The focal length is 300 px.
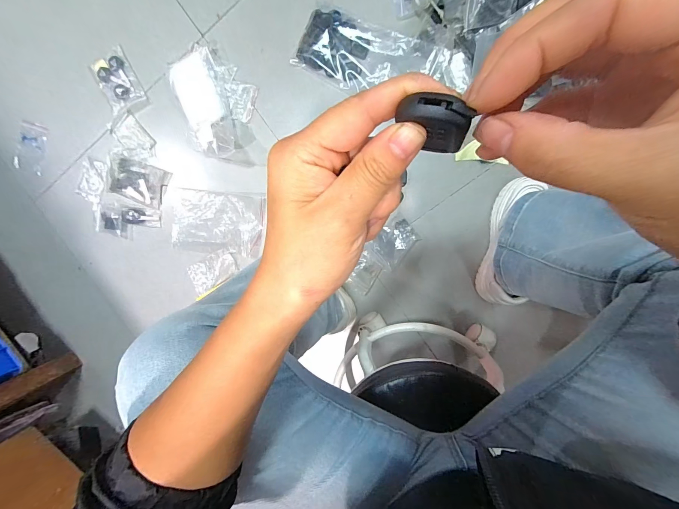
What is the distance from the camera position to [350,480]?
303 mm

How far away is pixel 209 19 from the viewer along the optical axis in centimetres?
64.1

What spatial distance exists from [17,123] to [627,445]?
1.227 m

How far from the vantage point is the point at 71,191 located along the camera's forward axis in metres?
0.722

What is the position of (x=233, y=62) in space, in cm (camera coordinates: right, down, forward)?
(-22.7, -41.2, 63.8)

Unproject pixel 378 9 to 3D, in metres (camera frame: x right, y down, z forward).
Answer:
(0.077, -0.483, 0.586)

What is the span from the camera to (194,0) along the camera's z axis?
2.106 feet

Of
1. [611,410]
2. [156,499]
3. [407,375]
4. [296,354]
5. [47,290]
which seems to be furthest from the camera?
[47,290]

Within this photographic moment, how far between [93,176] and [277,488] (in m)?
0.804

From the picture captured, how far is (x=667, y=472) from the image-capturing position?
226mm

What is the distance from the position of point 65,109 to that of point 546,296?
1076 millimetres

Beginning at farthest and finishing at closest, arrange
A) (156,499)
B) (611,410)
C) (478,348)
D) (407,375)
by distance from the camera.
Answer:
1. (478,348)
2. (407,375)
3. (611,410)
4. (156,499)

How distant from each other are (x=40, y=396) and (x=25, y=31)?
897 mm

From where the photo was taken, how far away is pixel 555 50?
88mm

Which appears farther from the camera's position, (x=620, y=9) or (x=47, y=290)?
(x=47, y=290)

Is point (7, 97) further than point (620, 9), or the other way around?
point (7, 97)

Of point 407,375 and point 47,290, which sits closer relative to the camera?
point 407,375

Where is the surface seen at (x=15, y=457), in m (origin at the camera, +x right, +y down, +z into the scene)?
(-0.648, 0.406, 0.594)

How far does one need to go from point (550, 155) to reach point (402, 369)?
0.423 meters

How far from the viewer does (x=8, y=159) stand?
0.728 metres

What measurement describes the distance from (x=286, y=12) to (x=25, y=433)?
104.5 cm

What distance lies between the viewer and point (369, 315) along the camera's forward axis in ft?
2.132

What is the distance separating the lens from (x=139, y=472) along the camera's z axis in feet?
0.546
